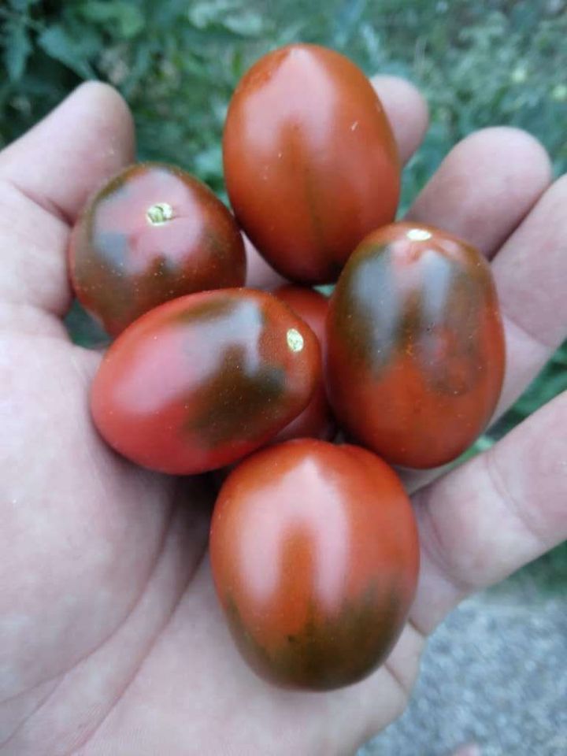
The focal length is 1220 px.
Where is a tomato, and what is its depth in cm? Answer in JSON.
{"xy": [314, 561], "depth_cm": 24.0}
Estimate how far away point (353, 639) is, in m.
0.242
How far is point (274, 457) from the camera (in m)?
0.253
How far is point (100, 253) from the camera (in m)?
0.265
